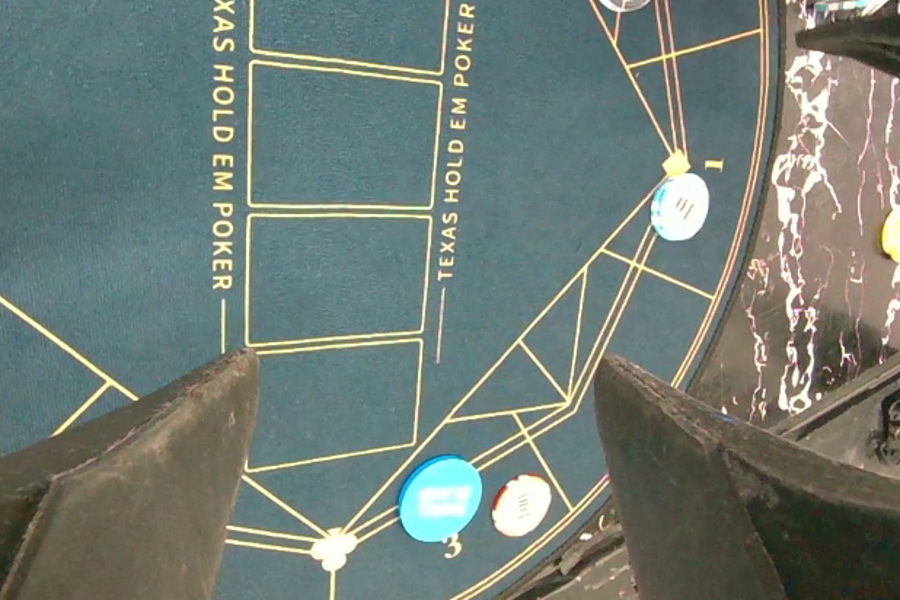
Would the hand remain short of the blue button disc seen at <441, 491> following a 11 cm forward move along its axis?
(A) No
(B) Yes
A
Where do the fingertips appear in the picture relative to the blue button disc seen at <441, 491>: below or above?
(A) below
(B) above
B
